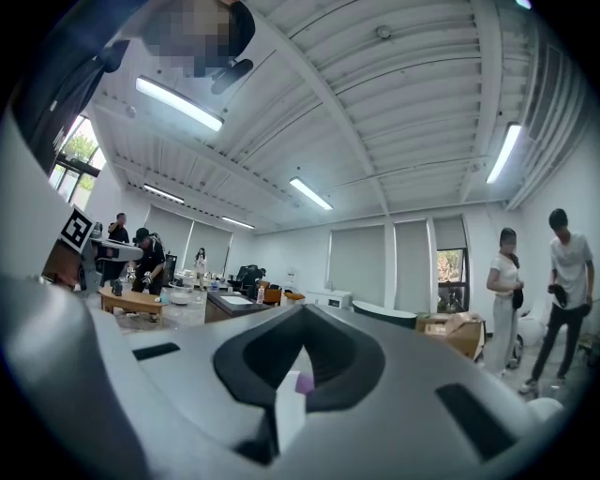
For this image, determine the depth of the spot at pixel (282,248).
~520 cm
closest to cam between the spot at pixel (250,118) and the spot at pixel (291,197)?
the spot at pixel (250,118)
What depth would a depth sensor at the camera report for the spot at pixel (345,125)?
~126 cm
